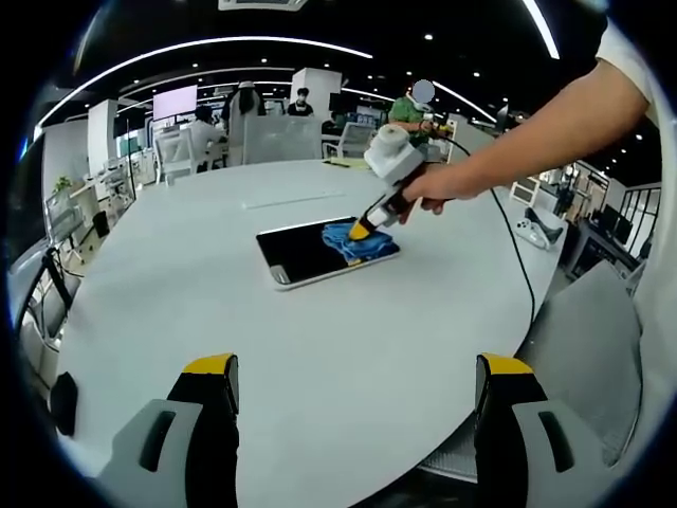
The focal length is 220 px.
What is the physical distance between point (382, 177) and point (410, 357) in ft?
0.78

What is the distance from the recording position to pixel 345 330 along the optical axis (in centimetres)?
26.1

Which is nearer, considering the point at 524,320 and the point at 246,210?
the point at 524,320

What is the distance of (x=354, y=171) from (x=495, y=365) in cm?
101.0

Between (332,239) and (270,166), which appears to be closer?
(332,239)

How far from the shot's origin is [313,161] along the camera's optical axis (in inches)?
46.28

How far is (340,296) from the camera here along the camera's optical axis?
1.015 ft

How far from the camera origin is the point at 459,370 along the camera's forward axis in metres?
0.22

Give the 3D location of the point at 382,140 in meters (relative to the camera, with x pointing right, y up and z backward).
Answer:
(0.042, 0.159, -0.270)

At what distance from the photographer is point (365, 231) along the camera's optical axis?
1.229ft

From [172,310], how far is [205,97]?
253.78 inches

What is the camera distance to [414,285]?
34.4 centimetres

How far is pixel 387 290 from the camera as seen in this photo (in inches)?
12.95

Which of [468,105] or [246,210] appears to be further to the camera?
[468,105]

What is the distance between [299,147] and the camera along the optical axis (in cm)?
121.1

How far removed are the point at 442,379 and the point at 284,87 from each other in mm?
6760

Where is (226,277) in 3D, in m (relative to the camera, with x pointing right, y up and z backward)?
(-0.193, -0.029, -0.311)

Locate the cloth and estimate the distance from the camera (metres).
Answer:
[359, 240], 0.395 metres

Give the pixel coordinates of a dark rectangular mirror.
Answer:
(303, 254)
